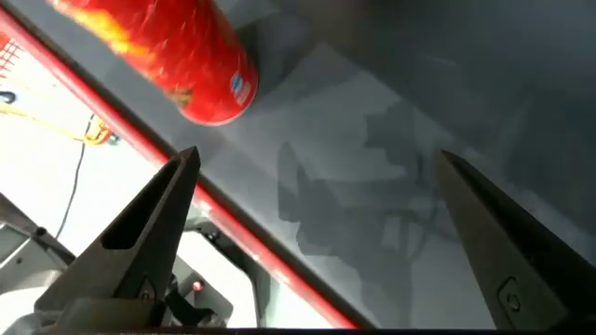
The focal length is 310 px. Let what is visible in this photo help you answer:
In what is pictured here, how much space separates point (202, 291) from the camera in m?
0.868

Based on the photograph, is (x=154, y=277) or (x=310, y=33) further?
(x=310, y=33)

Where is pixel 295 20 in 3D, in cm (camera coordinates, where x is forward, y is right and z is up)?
(25.9, -0.1, 12.6)

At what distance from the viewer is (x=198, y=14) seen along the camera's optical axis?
14.9cm

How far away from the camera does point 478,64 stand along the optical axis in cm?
24.3

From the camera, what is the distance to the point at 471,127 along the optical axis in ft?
0.772

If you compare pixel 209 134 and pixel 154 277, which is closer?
pixel 154 277

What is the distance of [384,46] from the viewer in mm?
250

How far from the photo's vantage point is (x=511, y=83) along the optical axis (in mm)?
239

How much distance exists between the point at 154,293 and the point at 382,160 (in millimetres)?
190

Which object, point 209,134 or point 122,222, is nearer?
point 122,222

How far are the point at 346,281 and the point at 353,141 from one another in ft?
0.346

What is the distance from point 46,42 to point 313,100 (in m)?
0.247

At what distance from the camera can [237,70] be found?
0.207 m

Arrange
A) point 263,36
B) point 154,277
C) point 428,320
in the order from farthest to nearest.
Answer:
point 263,36, point 428,320, point 154,277

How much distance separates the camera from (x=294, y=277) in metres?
0.227

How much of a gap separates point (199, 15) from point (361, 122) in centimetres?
14.1

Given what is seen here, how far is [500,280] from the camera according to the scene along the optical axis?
0.082m

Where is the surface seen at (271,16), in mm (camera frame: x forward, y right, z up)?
(261, -22, 130)

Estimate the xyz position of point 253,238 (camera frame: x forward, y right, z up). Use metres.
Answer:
(0.233, -0.033, -0.055)

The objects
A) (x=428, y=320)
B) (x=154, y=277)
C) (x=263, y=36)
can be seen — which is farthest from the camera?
(x=263, y=36)

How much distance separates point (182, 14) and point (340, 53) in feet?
0.476
